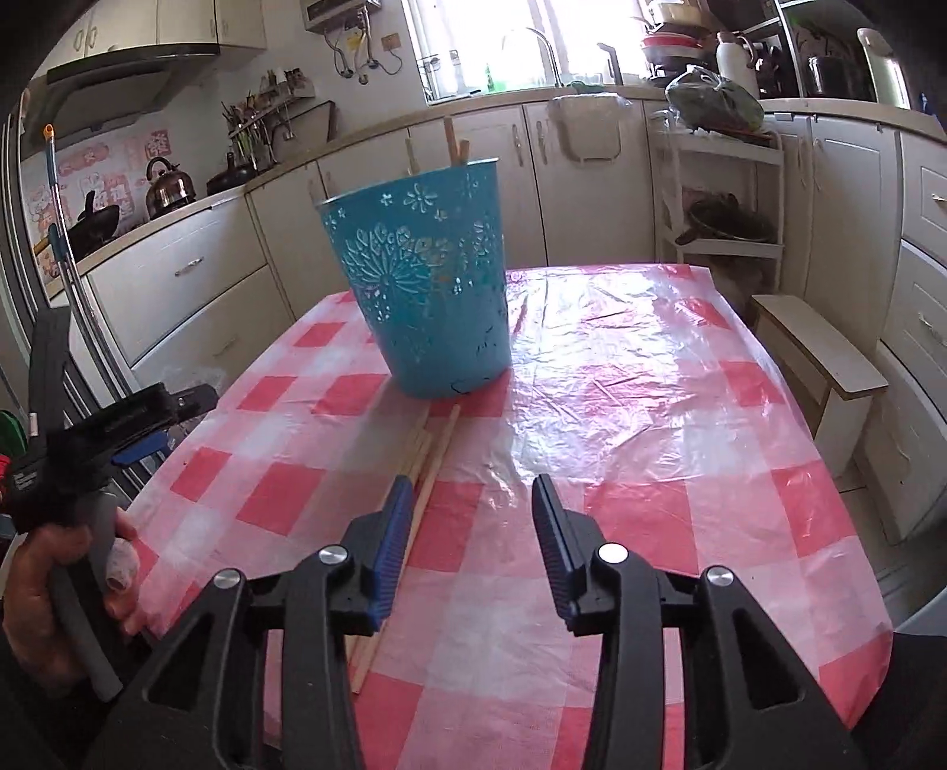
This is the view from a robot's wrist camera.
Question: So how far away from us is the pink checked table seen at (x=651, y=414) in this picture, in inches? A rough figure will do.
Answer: 8

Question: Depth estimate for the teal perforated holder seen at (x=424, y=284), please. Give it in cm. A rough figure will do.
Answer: 21

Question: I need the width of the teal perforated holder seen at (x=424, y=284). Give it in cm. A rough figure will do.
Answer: 10

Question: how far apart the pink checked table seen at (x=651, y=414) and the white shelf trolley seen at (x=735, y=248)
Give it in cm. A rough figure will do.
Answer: 88

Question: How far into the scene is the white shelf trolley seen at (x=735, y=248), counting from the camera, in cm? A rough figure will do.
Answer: 73

